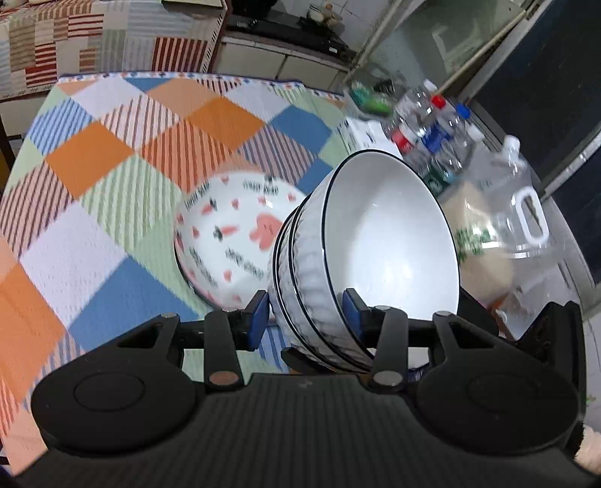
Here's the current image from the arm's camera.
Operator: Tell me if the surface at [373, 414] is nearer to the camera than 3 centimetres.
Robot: No.
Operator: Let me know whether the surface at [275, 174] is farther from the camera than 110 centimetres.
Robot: No.
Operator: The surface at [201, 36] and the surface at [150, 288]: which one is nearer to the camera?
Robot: The surface at [150, 288].
